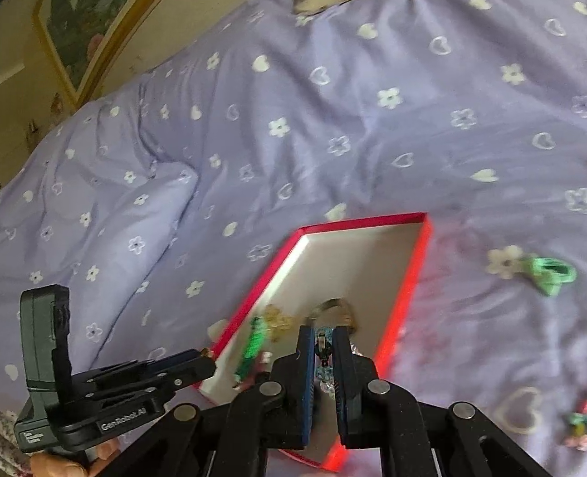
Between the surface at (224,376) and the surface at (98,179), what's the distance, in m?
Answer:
0.808
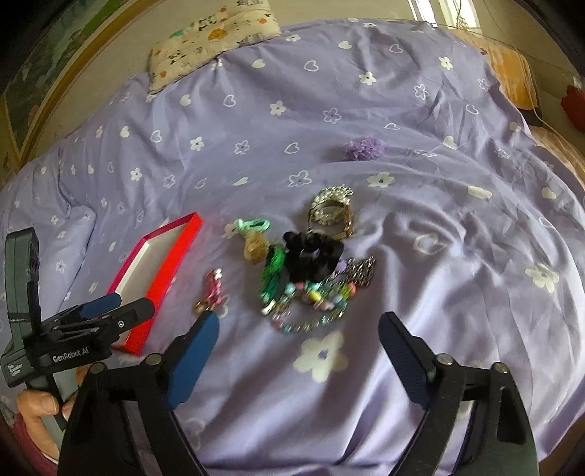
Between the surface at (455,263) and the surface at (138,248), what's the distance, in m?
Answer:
0.606
